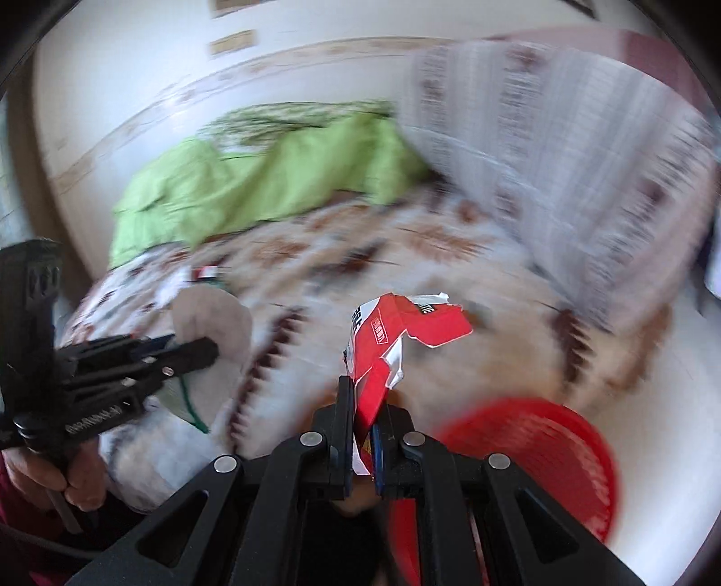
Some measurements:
nearer of the surface at <571, 230> and the surface at <239, 187>	surface at <571, 230>
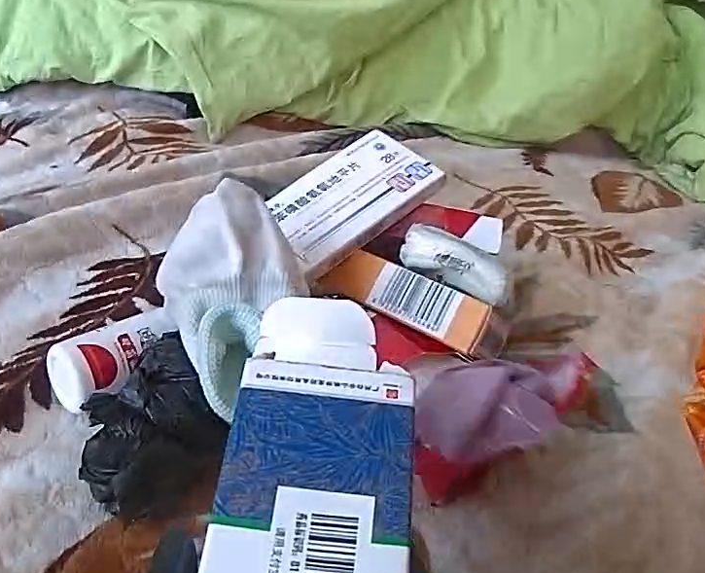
nearer of the surface at <43, 521> and the surface at <221, 566>	surface at <221, 566>
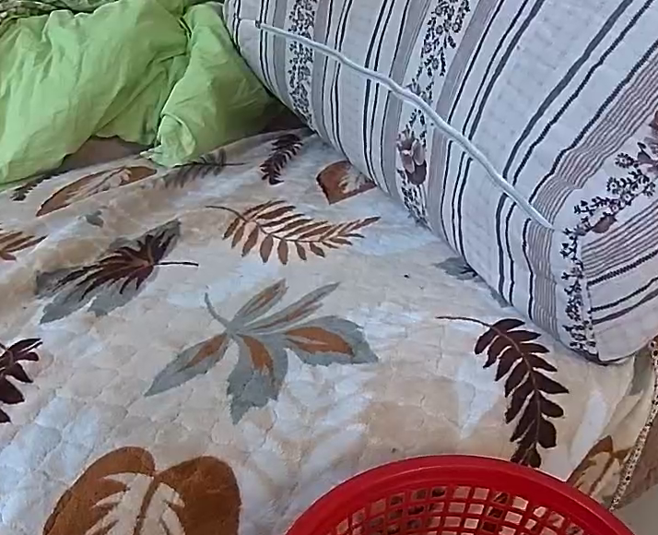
nearer of the surface at <478, 401> and the surface at <104, 431>	surface at <104, 431>
